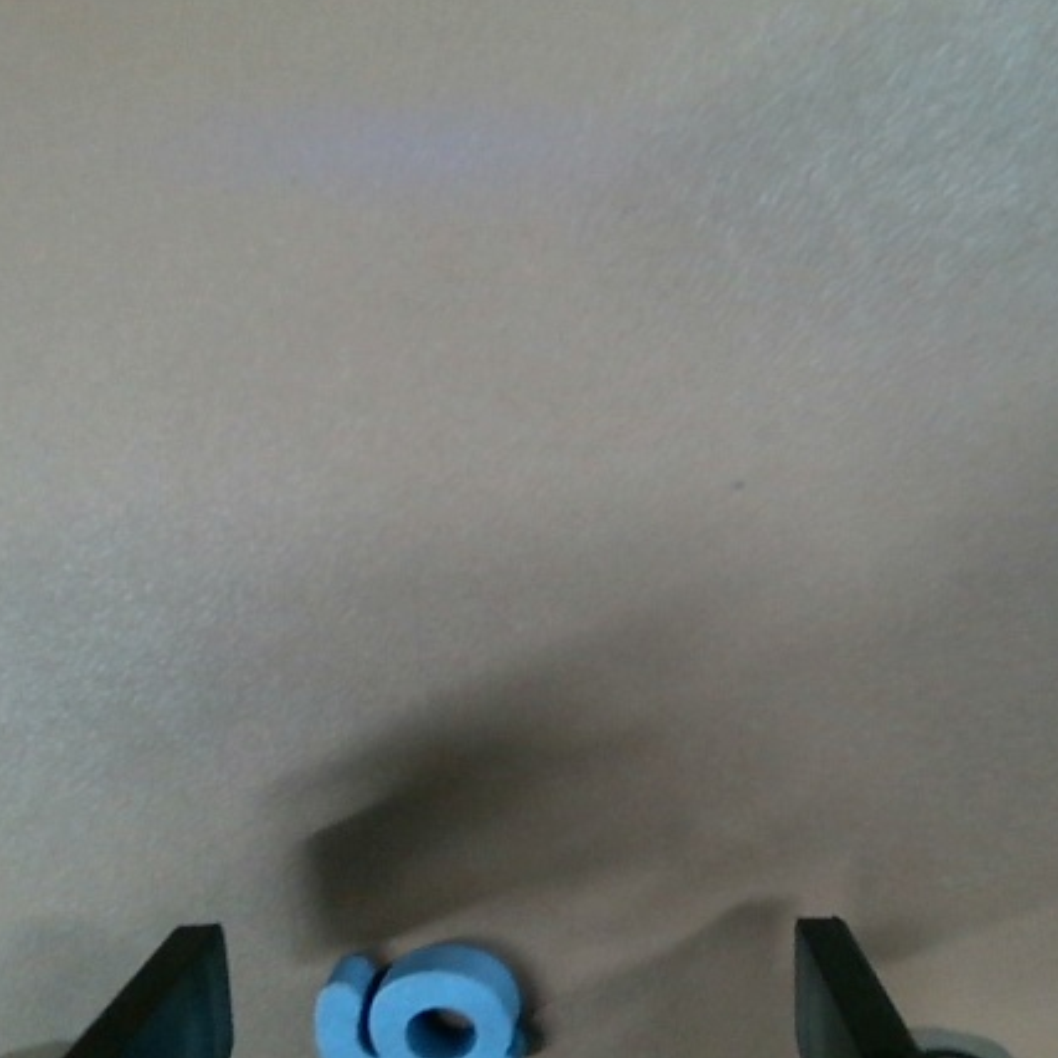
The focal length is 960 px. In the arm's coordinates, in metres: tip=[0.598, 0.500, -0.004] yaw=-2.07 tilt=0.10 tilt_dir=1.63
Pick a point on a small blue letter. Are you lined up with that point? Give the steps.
Small blue letter: at (425, 1031)
Going straight down, the gripper lands at: (513, 935)
Error right in the image ≈ -0.014 m
Error up in the image ≈ -0.016 m
Image right, in the arm's axes = (cos(yaw), sin(yaw)) = (cos(-2.07), sin(-2.07)) = (-0.479, -0.878)
Image up, in the arm's axes = (-sin(yaw), cos(yaw)) = (0.878, -0.479)
Move = error right × image right + error up × image up = -0.014 × (-0.479, -0.878) + (-0.016) × (0.878, -0.479) = (-0.007, 0.020) m
Goal = tip + move = (0.598, 0.500) + (-0.007, 0.020) = (0.591, 0.520) m
Length of the move = √((-0.007)² + 0.020²) = 0.021 m
Lined up (within 0.02 m)? 0.021 ≥ 0.02, so no
